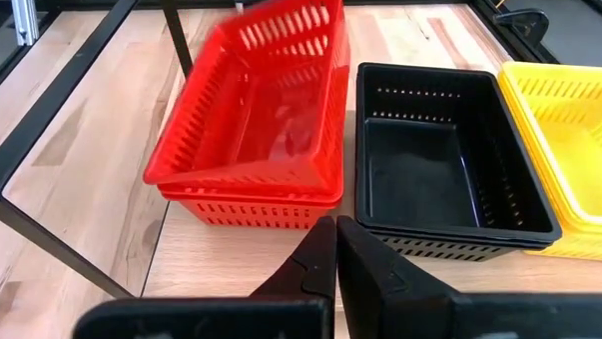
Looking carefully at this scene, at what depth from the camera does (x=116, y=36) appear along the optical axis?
511mm

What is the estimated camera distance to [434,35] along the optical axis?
0.523 metres

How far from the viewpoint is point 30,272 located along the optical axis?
0.276 metres

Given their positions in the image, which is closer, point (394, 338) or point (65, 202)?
point (394, 338)

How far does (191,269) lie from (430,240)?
0.192 meters

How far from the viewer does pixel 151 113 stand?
0.401m

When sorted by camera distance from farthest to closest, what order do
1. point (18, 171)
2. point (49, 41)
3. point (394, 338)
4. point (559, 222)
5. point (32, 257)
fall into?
point (49, 41)
point (18, 171)
point (32, 257)
point (559, 222)
point (394, 338)

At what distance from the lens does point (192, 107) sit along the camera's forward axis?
26.1 centimetres

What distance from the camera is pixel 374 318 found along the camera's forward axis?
0.209ft

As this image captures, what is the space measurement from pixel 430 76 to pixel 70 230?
353 millimetres

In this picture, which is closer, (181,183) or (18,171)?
(181,183)

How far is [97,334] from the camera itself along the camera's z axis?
3.6cm

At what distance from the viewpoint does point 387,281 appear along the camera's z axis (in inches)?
2.50

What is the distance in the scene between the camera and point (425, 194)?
0.281 metres

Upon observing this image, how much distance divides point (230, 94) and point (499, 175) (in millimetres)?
247

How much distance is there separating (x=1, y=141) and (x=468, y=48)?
0.633m

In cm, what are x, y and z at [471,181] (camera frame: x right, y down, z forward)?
(15.1, 1.1, 28.3)

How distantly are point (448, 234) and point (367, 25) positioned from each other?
0.441m

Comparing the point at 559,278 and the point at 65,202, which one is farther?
the point at 65,202

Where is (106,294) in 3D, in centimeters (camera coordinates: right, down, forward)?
(-15.8, 10.2, 26.4)

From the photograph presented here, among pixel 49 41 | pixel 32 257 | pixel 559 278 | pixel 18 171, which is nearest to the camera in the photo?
pixel 559 278

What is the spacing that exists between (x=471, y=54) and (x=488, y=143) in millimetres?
292

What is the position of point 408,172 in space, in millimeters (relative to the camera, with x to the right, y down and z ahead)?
(98, 3, 294)
